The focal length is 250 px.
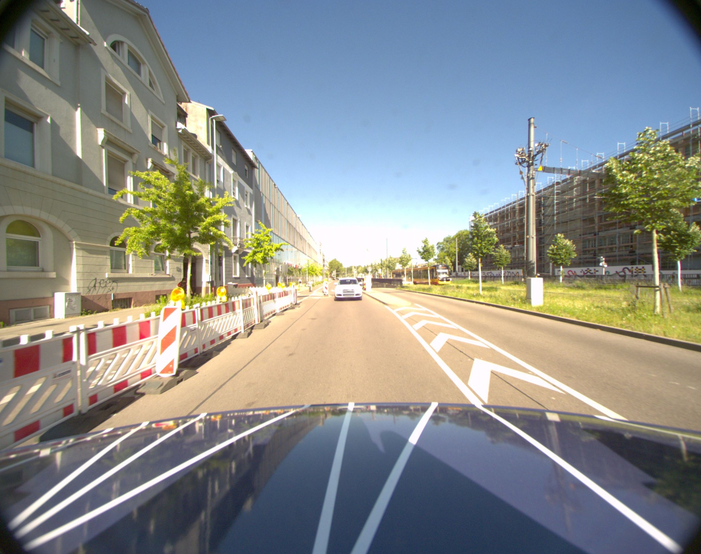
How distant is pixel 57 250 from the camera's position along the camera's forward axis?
920cm

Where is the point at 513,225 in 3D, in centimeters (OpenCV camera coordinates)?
(4117, -1382, 6265)

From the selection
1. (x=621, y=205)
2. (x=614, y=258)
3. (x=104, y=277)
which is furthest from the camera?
(x=614, y=258)

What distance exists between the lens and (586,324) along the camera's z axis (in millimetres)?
7149

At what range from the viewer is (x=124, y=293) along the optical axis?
11.9 meters

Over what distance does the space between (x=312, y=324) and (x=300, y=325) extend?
47cm

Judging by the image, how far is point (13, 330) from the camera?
7689 mm

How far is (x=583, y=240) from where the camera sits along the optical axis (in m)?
46.1

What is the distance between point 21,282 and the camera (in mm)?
8152

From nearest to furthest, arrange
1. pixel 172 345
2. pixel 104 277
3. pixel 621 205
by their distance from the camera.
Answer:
1. pixel 172 345
2. pixel 621 205
3. pixel 104 277

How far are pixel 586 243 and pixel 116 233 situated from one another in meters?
64.9

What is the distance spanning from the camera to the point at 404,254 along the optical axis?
124 feet

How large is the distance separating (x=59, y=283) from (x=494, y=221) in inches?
3281

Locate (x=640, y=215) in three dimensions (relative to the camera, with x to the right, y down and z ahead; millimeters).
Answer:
(9013, -2002, 7692)

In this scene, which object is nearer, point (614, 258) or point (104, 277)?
point (104, 277)

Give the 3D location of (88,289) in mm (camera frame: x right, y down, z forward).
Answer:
(-10847, 394, 10136)

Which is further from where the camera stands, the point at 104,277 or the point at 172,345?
the point at 104,277

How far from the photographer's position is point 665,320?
7409 mm

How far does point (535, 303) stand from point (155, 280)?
19.0 meters

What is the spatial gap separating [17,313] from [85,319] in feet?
5.67

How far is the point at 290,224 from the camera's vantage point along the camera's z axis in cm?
5172

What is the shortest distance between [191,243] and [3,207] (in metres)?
4.94

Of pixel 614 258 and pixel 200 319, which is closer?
pixel 200 319
